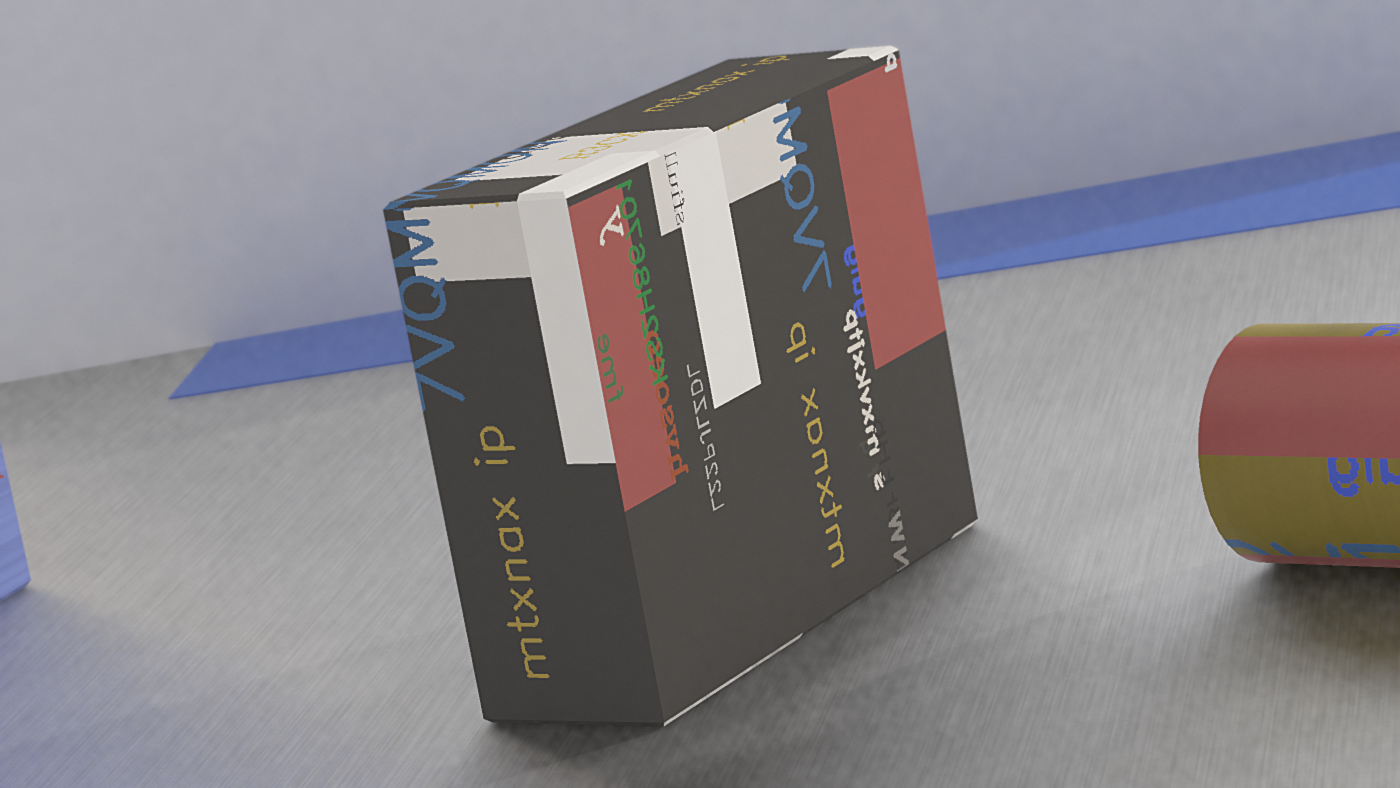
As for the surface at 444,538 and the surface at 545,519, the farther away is the surface at 444,538.
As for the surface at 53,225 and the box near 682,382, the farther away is the surface at 53,225.
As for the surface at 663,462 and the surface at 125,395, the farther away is the surface at 125,395.
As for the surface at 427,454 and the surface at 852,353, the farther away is the surface at 427,454.
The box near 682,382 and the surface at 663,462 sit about 1 centimetre from each other.
